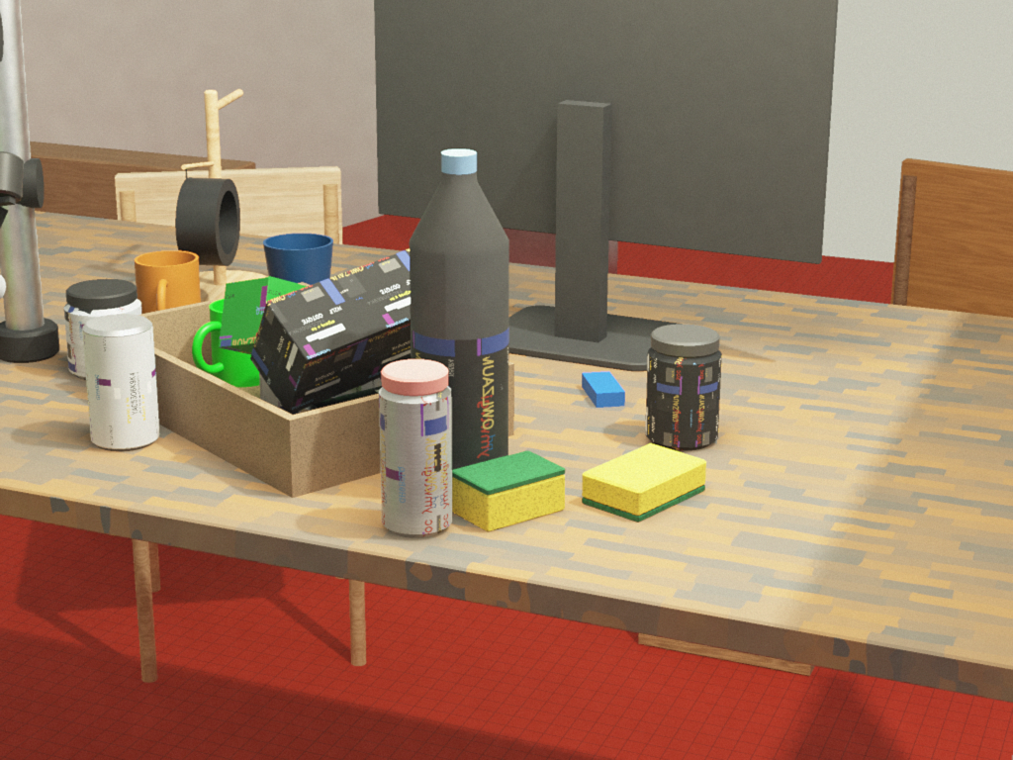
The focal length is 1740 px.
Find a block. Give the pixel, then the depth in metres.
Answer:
[602,389], 1.821 metres

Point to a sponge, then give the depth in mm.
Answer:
(643,482), 1539 mm

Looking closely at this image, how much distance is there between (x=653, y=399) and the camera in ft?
5.551

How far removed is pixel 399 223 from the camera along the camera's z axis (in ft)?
21.325

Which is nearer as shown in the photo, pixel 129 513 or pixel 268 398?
pixel 129 513

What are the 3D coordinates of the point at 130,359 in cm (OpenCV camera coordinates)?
(-35.8, -1.9, 166.0)

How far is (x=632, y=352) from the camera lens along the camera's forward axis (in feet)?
6.429

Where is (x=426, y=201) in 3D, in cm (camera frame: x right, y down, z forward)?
(-9.4, -21.2, 206.6)

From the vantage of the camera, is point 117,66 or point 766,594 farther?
point 117,66

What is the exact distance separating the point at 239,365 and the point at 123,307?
0.144m

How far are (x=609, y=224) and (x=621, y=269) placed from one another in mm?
3923

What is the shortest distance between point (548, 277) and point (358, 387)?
0.622 meters

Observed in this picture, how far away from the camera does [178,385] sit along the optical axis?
5.617ft

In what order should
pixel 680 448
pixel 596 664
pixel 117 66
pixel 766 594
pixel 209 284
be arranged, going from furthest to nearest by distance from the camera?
pixel 117 66
pixel 596 664
pixel 209 284
pixel 680 448
pixel 766 594

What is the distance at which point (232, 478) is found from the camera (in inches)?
63.99

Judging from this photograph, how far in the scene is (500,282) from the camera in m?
1.520

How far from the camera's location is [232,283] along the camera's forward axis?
1737mm

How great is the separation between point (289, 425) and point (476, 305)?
204 mm

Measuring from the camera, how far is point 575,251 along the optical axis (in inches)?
77.68
